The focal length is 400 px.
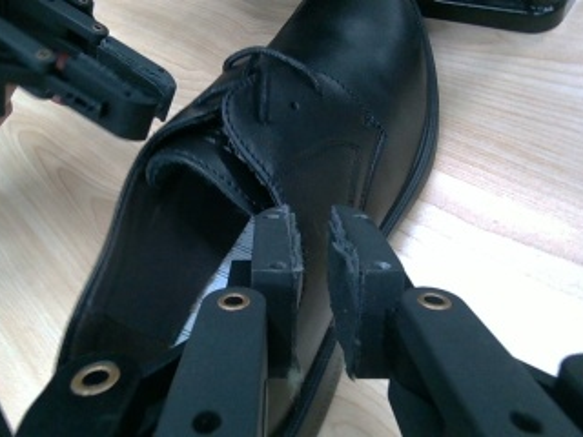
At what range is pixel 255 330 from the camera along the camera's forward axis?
0.07 m

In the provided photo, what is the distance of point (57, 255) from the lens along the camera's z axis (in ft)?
0.90

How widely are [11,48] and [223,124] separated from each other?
0.333 ft

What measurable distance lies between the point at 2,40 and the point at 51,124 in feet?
0.75

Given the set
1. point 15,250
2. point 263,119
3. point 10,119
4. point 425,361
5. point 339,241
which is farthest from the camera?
point 10,119

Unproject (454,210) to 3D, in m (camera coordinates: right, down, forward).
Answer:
(0.080, -0.004, 0.197)

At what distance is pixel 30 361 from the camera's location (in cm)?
24.0

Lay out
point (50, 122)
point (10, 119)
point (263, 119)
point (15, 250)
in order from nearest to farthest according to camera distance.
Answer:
point (263, 119)
point (15, 250)
point (50, 122)
point (10, 119)

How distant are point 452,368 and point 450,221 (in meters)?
0.15

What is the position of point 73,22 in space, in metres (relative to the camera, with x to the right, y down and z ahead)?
(-0.101, -0.091, 0.178)

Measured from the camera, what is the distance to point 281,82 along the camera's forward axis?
140 mm

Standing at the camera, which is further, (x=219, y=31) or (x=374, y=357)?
(x=219, y=31)

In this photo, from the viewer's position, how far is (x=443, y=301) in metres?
0.07

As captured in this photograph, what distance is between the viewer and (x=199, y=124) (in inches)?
4.62

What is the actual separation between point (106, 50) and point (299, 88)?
0.328ft

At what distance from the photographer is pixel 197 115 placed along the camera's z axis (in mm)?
117

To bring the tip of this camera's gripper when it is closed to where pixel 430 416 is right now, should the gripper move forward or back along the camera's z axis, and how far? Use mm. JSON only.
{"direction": "back", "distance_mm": 51}

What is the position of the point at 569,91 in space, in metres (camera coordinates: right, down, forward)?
(0.141, -0.064, 0.205)

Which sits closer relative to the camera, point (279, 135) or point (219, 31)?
point (279, 135)

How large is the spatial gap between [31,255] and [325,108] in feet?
0.83

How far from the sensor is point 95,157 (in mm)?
306

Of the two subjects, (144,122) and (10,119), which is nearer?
(144,122)

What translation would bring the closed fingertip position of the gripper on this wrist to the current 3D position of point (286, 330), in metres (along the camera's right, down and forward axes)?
(-0.006, 0.013, -0.035)

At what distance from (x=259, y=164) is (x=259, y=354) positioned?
0.205 feet

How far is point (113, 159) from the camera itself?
0.979 feet

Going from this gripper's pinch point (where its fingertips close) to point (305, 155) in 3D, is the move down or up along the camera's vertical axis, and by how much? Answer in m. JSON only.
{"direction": "up", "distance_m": 0.029}

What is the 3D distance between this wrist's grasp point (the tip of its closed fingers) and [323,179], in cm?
3.2
